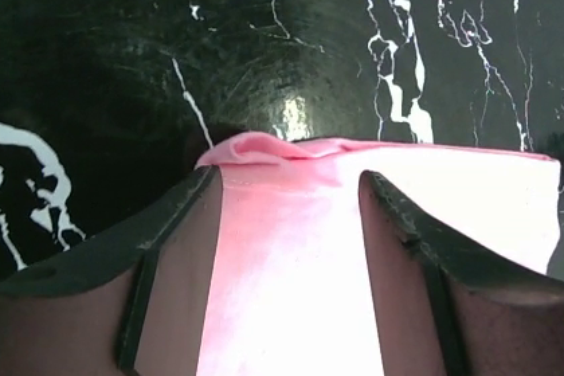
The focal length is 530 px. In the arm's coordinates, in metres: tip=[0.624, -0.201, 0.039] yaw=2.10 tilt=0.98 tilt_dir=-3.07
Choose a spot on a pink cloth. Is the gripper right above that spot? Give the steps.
Pink cloth: at (289, 359)
Going straight down, the gripper lands at: (260, 177)
Offset right in the image ≈ 0.014 m
Offset up in the image ≈ -0.064 m
Image right, in the arm's axes = (cos(yaw), sin(yaw)) = (cos(2.10), sin(2.10)) = (-0.505, 0.863)
Image up, in the arm's axes = (-sin(yaw), cos(yaw)) = (-0.863, -0.505)
Move = offset right × image right + offset up × image up = 0.014 × (-0.505, 0.863) + (-0.064) × (-0.863, -0.505) = (0.048, 0.044) m
Target = tip + move = (0.624, -0.201) + (0.048, 0.044) = (0.672, -0.157) m
Distance to move = √(0.048² + 0.044²) = 0.065 m
Lined up (within 0.02 m)? 0.065 ≥ 0.02, so no
